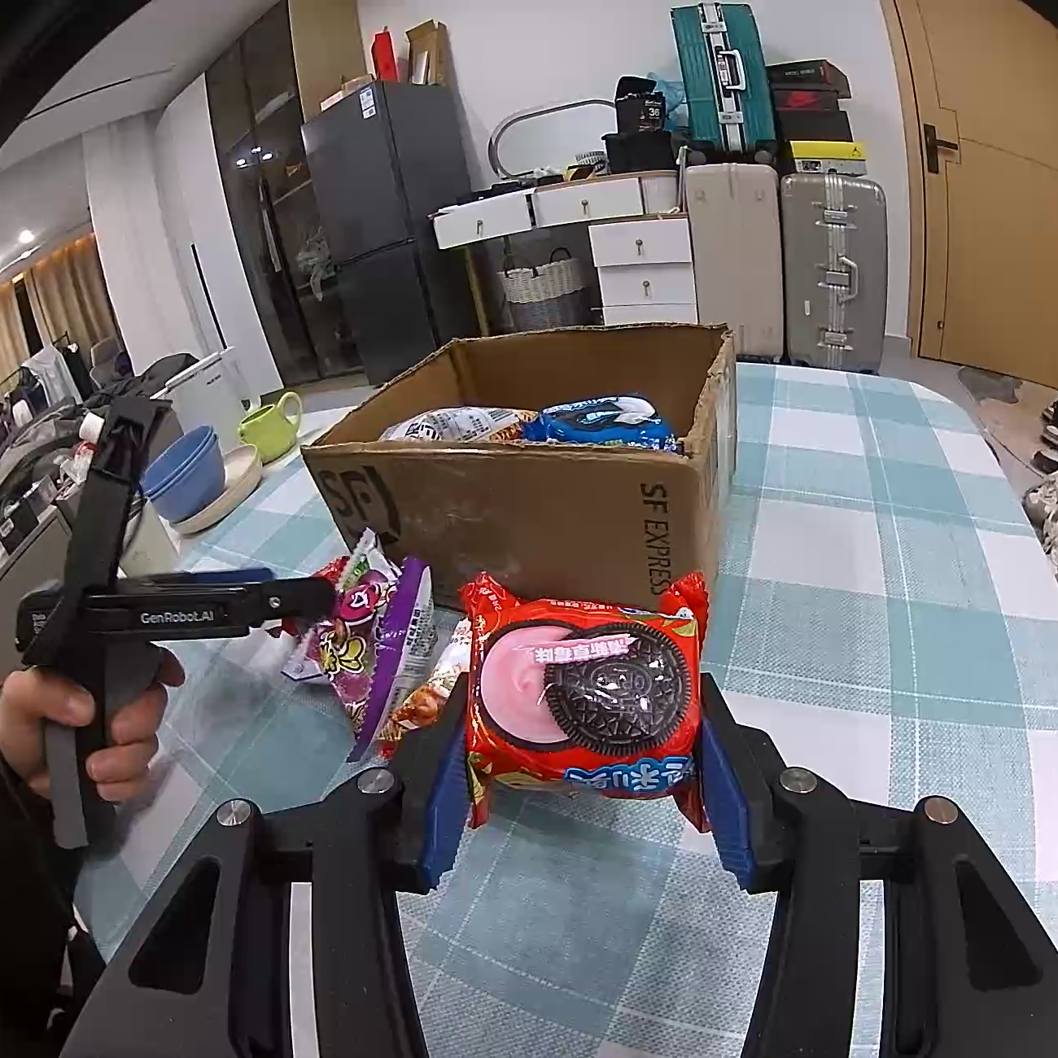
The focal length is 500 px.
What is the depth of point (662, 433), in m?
0.226
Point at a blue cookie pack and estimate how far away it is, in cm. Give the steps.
Position in the image: (603, 423)
Edges: (536, 415), (666, 425)
Size in the image = √((666 - 536)² + (425 - 415)²) = 130 px
Real size ≈ 6.2 cm
Depth = focal length × real size / size in the image = 500 × 6.2 / 130 = 23.8 cm
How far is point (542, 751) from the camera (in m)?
0.093
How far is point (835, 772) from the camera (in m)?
0.177
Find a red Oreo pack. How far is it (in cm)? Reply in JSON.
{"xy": [581, 690], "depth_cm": 9.6}
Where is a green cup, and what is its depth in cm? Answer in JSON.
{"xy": [274, 423], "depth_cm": 81.4}
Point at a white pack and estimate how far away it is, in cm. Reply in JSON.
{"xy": [446, 426], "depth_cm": 26.1}
